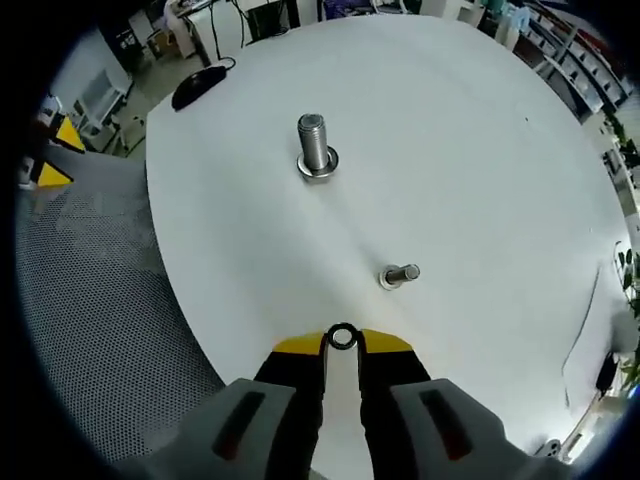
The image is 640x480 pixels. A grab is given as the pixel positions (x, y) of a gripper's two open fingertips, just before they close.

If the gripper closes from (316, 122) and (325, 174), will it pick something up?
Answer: Yes

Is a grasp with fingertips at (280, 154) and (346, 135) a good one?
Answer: Yes

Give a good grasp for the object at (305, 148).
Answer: [[289, 152], [340, 143]]

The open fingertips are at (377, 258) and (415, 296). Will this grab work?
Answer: Yes

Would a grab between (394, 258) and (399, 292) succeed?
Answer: Yes

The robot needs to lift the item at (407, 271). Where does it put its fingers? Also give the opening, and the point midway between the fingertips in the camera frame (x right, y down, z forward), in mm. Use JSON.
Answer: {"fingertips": [[384, 294], [414, 261]], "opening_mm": 31, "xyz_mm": [45, 27, 138]}

